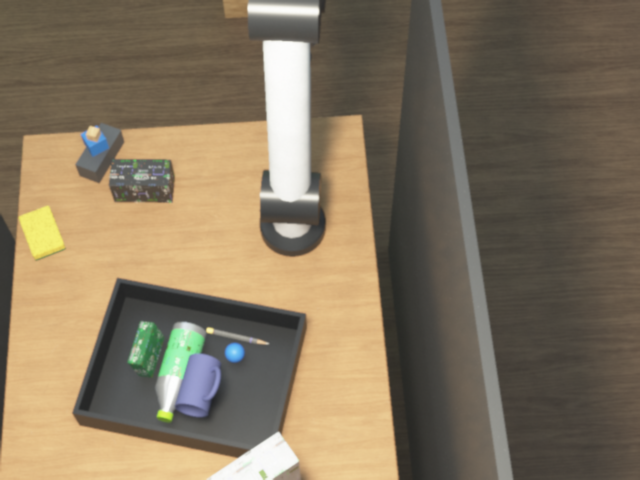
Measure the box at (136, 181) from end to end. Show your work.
True size ≈ 14.0 cm
Edge pixels: (109, 181), (174, 181)
Apparent size = 174 - 109 = 65 px
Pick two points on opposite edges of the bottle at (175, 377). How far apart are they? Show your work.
True size ≈ 20.0 cm
Edge pixels: (163, 420), (191, 324)
Apparent size = sqrt((191 - 163)^2 + (420 - 324)^2) = 100 px
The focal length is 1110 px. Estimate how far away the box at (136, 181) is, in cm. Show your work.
Distance from the camera = focal length * true size / apparent size = 1110 * 14.0 / 65 = 239.1 cm
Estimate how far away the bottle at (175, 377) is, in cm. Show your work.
Distance from the camera = focal length * true size / apparent size = 1110 * 20.0 / 100 = 222.0 cm
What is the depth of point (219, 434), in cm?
221.0
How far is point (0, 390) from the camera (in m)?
2.769
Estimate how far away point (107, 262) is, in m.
2.398
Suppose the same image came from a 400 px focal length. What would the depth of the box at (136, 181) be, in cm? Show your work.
Distance from the camera = focal length * true size / apparent size = 400 * 14.0 / 65 = 86.2 cm
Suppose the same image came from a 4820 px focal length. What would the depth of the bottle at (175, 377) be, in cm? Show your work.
Distance from the camera = focal length * true size / apparent size = 4820 * 20.0 / 100 = 964.0 cm
